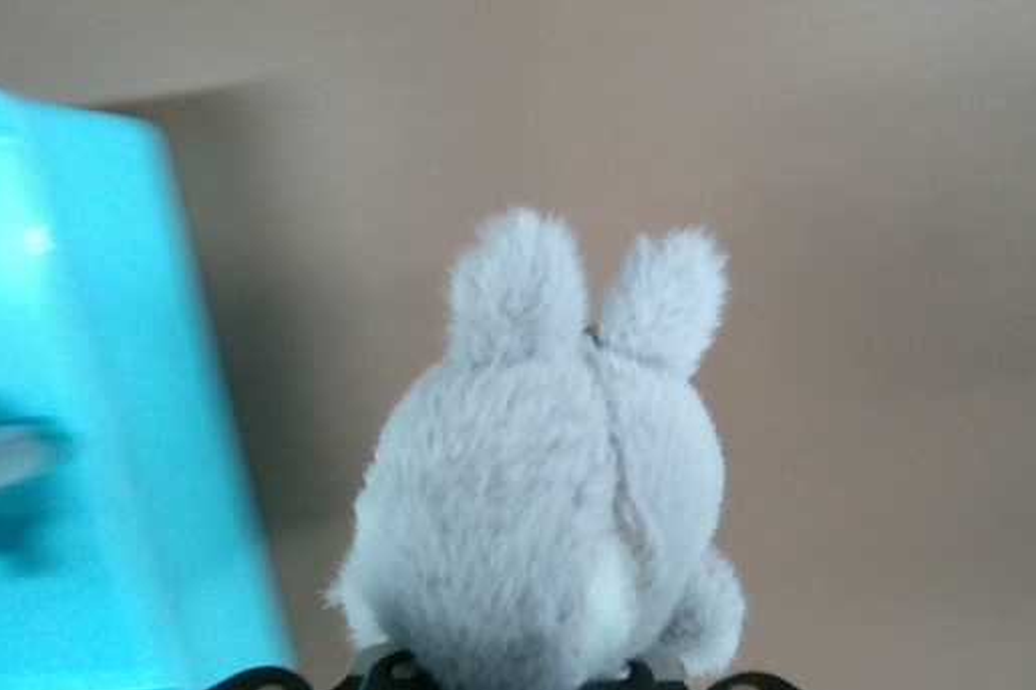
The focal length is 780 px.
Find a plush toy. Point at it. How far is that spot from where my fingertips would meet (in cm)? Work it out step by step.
Where the fingertips would meet: at (528, 639), depth ≈ 16.4 cm
Plush toy: at (538, 501), depth ≈ 12.1 cm
Ahead = object depth - fingertip depth = 12.1 - 16.4 = -4.3 cm
Right of the fingertips ≈ 0.4 cm
Down from the fingertips ≈ -3.8 cm
Total distance = √(ahead² + right² + down²) = √((-4.3)² + 0.4² + (-3.8)²) = 5.8 cm
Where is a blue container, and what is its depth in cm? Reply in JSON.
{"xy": [59, 254], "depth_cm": 26.8}
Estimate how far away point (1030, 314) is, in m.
0.363
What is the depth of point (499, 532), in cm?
12.1
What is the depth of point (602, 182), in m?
0.351
